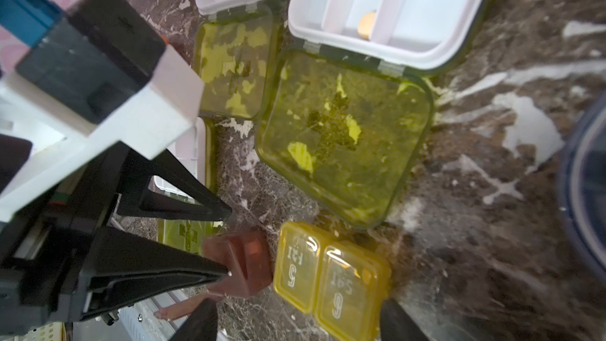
distance left right from fingers to the yellow box located at (329, 286)?
Right: 1.5 cm
In gripper-forward terms, how far away is the yellow box located at (329, 286) from the tips?
2.4 cm
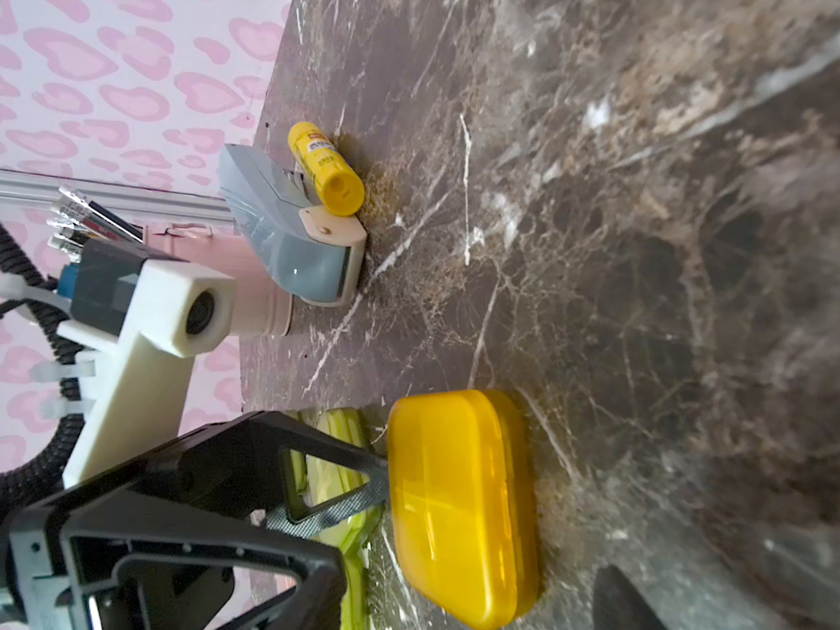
distance left right from fingers to the yellow glue stick located at (325, 169)?
A. left: 8.0 cm
B. right: 8.0 cm
A
In gripper-forward terms, how far away is the blue-grey stapler located at (290, 239) from the tips?
A. 17.0 cm
B. 10.2 cm
C. 46.7 cm
D. 28.1 cm
A
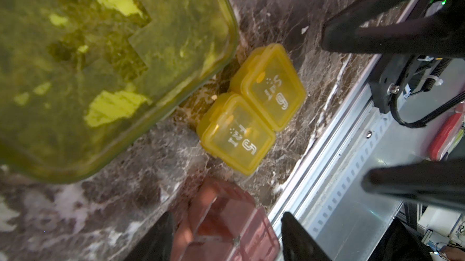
distance left right from fingers to the salmon pillbox located at (223, 237)?
Left: 0.2 cm
In gripper-forward terms, how far away is the salmon pillbox located at (223, 237) from the tips?
0.7 cm
